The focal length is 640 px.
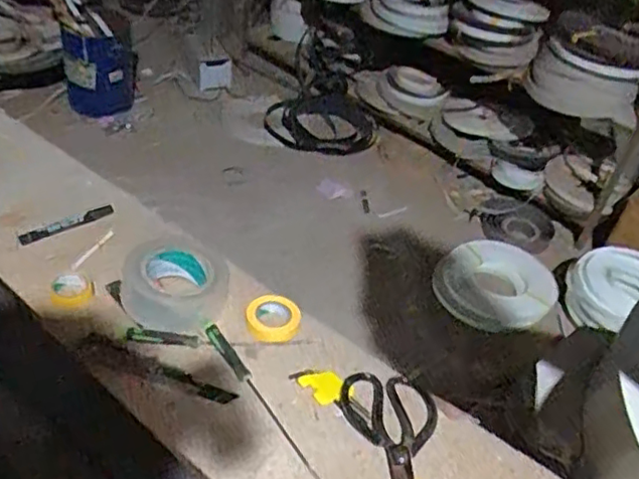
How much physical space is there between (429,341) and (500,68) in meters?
1.09

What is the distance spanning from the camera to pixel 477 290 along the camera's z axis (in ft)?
7.50

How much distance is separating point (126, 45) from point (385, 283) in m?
1.39

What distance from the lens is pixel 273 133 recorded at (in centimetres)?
279.1

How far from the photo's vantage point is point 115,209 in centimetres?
92.4

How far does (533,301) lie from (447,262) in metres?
0.34

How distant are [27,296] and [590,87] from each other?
218.1 centimetres

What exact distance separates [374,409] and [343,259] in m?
1.73

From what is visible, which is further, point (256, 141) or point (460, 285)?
point (256, 141)

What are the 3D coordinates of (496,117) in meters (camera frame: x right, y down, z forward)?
(0.730, -0.504, 2.639)

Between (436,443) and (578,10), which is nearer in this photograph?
(436,443)

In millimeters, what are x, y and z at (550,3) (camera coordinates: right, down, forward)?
(803, -819, 2223)

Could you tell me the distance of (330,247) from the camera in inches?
96.01

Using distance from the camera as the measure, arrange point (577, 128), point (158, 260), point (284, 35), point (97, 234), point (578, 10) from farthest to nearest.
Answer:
point (284, 35), point (577, 128), point (578, 10), point (97, 234), point (158, 260)

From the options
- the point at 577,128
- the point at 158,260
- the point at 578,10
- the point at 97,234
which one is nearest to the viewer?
the point at 158,260

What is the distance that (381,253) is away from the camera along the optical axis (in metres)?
2.44

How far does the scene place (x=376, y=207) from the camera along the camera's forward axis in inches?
100.06

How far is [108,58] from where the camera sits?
2.54 metres

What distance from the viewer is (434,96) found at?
2.70 m

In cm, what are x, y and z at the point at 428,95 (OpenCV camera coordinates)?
(46.0, -61.1, 270.8)

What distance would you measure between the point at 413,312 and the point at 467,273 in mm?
253

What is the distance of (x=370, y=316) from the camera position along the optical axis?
2.27 m

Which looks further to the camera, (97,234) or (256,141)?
(256,141)
